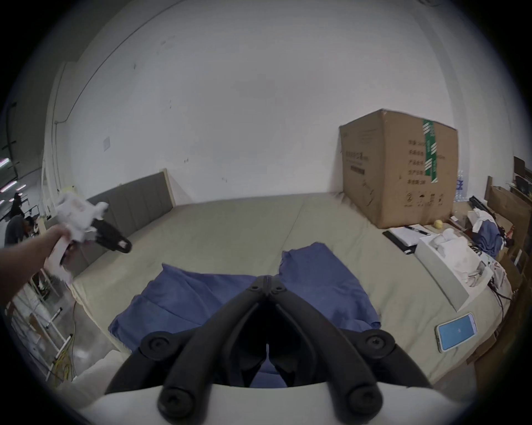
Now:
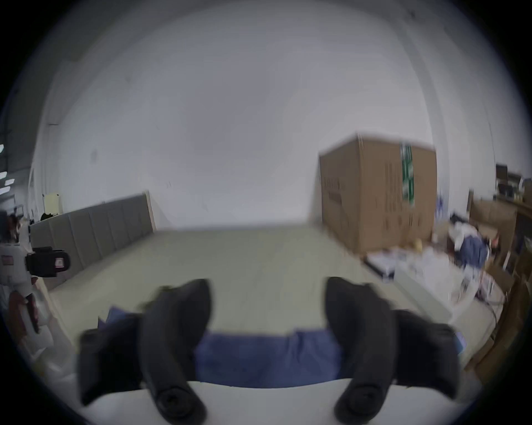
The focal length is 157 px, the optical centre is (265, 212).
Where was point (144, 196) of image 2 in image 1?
[162, 174]
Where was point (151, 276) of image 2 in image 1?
[175, 252]
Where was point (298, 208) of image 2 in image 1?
[319, 180]
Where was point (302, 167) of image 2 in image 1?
[322, 138]
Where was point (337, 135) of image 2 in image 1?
[358, 107]
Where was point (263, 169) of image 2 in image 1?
[283, 140]
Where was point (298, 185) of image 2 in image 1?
[319, 156]
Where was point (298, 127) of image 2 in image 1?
[318, 98]
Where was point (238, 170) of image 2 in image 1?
[257, 142]
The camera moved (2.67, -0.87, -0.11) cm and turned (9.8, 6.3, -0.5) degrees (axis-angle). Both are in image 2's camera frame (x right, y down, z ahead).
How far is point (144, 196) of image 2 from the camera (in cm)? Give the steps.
Match in image 1: (162, 174)
Lens distortion: too large to triangulate
Depth by eye ~ 115.7 cm
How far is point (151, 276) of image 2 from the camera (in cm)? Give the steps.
Match in image 1: (175, 252)
Lens distortion: too large to triangulate
Depth by eye ~ 53.4 cm
